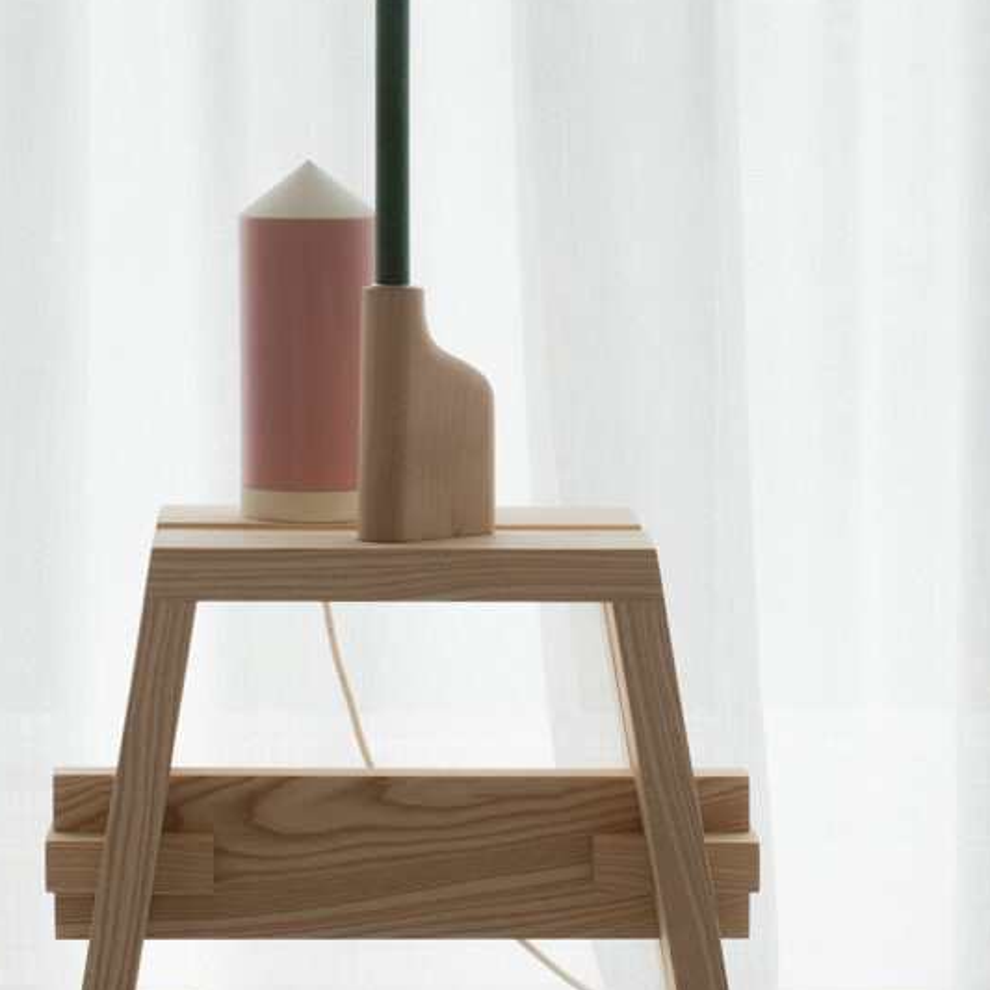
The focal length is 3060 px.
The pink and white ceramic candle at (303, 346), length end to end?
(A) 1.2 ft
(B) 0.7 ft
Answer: (B) 0.7 ft
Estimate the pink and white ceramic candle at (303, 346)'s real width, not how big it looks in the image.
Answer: 0.2 ft
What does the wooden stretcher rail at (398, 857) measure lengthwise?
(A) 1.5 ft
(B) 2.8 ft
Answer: (A) 1.5 ft
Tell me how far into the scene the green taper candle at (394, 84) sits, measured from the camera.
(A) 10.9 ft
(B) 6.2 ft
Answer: (B) 6.2 ft
